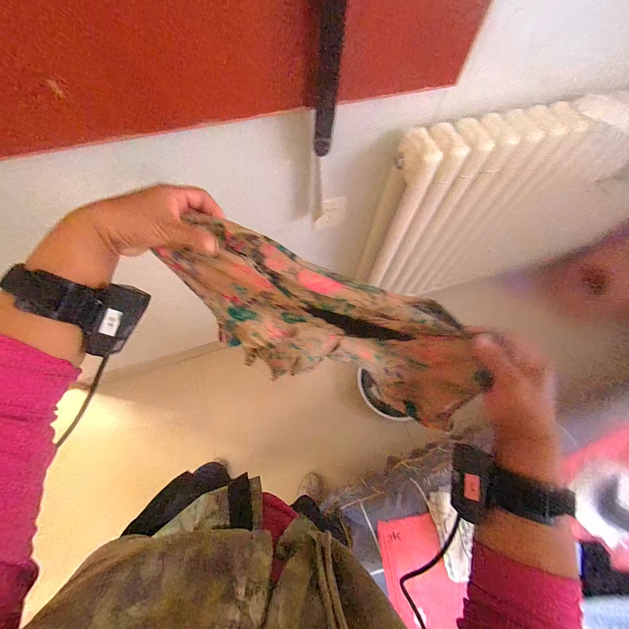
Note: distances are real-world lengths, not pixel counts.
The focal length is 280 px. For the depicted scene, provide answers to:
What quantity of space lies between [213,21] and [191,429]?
1372mm

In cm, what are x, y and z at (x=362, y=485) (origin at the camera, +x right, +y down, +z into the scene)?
(15.1, 53.8, 88.2)

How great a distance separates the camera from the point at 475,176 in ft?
2.03

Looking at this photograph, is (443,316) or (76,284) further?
(443,316)

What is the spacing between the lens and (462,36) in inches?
17.60

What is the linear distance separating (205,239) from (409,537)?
0.78 metres

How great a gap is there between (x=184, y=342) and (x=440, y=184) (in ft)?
3.72

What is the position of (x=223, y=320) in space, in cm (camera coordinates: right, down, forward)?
(-13.9, 1.0, 42.7)

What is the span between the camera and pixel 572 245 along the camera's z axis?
1.05 m

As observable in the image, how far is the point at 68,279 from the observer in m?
0.24

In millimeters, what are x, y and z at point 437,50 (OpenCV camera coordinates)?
(206, -443, 469)

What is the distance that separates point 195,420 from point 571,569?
127.1cm

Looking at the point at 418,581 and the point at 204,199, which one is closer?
the point at 204,199

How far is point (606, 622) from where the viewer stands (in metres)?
0.62

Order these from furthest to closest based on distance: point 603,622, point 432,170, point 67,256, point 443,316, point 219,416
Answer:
point 219,416, point 603,622, point 432,170, point 443,316, point 67,256

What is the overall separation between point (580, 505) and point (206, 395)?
129.7 cm

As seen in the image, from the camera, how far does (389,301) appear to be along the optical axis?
0.963 feet

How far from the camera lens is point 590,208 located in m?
0.95

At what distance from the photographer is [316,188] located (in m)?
0.62

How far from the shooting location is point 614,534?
66.0cm

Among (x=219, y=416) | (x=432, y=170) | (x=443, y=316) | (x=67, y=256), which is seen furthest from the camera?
(x=219, y=416)

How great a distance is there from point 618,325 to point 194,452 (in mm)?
1649

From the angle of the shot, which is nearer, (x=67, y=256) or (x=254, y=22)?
(x=67, y=256)
